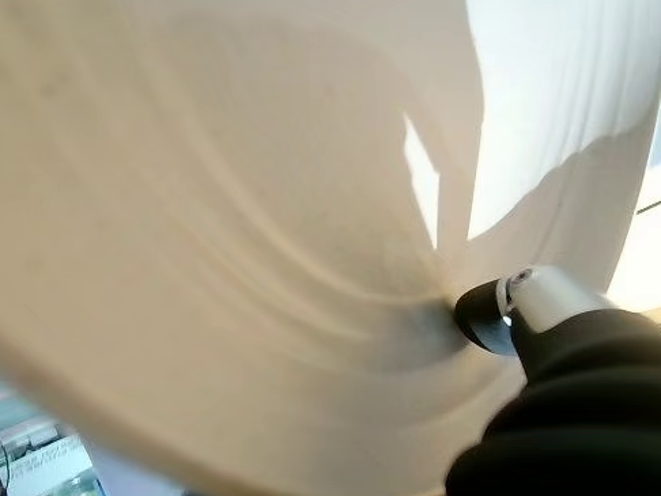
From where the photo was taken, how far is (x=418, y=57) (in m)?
0.107

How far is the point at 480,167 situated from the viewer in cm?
11.9

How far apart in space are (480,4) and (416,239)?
0.063m

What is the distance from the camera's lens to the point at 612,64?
12.4 centimetres

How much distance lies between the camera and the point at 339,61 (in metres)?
0.097

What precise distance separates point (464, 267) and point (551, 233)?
0.099 feet

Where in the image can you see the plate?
(271, 205)

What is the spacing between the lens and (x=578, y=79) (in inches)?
4.86

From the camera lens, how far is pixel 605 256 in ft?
0.379

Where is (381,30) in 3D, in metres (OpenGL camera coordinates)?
(0.012, 0.051, -0.101)

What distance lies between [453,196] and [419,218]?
0.043 feet

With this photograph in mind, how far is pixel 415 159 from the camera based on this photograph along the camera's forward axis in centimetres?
11.0

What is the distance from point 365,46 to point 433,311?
0.066m

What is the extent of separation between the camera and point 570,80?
123 mm

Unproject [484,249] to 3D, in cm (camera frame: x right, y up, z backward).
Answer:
(4.4, 0.0, -11.6)
